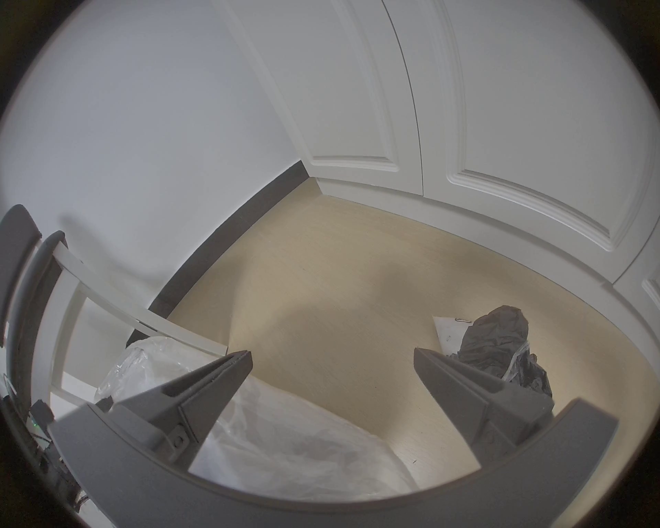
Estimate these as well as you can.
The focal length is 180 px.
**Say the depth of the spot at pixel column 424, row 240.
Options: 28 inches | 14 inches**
14 inches

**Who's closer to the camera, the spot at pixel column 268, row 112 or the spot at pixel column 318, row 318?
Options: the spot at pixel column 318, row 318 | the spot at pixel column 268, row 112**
the spot at pixel column 318, row 318

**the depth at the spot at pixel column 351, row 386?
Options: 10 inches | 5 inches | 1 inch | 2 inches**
10 inches

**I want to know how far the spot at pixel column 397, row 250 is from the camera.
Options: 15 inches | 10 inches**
15 inches

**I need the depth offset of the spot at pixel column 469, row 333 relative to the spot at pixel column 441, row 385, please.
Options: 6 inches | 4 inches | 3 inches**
3 inches

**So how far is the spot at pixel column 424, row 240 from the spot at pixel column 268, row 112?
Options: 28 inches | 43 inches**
28 inches

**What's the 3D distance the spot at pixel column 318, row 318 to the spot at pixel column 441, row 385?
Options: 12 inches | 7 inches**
12 inches

